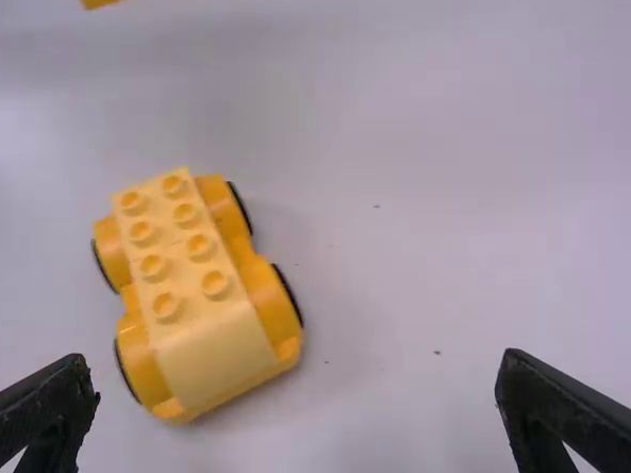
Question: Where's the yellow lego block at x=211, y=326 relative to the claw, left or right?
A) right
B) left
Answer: B

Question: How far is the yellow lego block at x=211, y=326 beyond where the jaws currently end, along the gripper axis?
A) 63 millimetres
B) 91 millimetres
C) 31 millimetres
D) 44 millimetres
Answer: C

